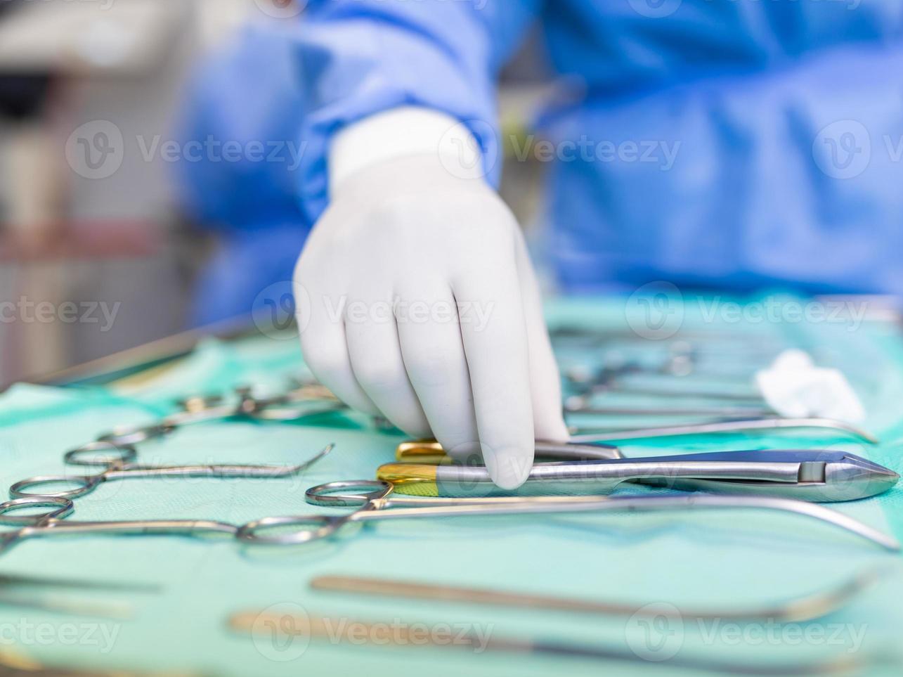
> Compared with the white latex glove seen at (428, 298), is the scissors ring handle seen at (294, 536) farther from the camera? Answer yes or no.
no
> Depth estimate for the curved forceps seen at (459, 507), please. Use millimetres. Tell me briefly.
Approximately 413 millimeters.
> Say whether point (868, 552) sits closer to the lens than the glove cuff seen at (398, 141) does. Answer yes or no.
yes
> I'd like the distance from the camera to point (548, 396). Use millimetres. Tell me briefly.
Close to 481 millimeters.
